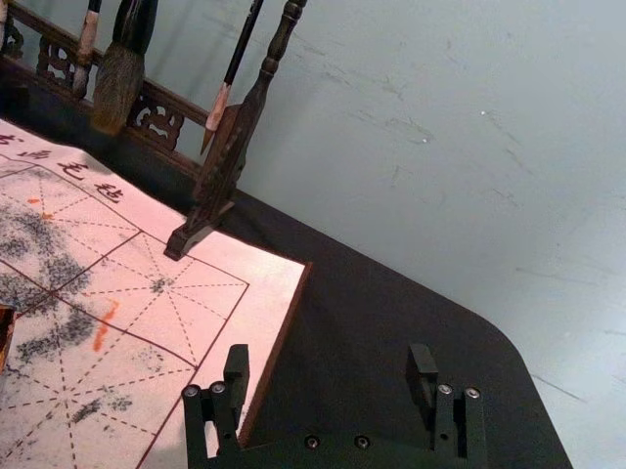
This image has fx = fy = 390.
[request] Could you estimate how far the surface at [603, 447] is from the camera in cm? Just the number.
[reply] 53.5
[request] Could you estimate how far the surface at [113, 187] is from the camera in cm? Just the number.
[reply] 34.5
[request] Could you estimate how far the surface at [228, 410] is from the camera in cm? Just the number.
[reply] 12.9
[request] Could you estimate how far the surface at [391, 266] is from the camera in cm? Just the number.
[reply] 47.6
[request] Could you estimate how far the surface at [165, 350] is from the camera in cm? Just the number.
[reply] 23.8
